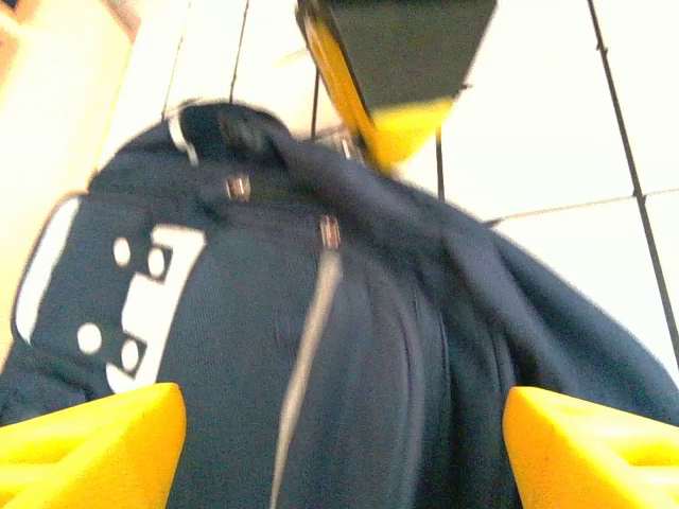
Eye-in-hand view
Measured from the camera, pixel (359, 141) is 18cm away.
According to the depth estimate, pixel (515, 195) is 24cm from the camera.
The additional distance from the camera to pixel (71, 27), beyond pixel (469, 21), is 39cm.
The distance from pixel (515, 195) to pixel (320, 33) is 15cm.
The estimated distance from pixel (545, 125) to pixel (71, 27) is 58cm.
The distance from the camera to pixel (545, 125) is 25cm.
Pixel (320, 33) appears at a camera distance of 15cm.
